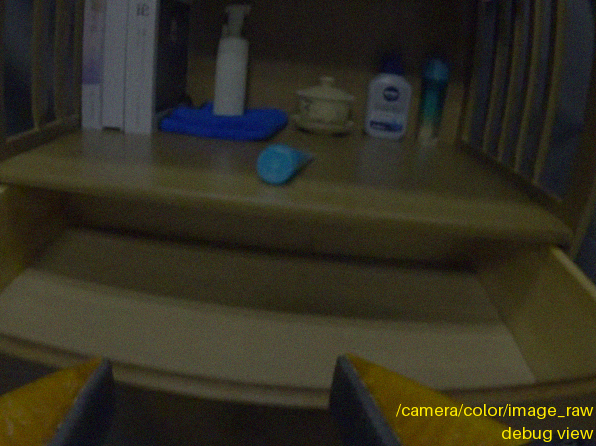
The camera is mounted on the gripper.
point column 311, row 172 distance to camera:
414 mm
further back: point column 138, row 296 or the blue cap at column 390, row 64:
the blue cap at column 390, row 64
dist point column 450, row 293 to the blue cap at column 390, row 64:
365 mm
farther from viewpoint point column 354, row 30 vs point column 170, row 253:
point column 354, row 30
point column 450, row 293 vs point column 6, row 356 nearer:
point column 6, row 356
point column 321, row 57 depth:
602 mm
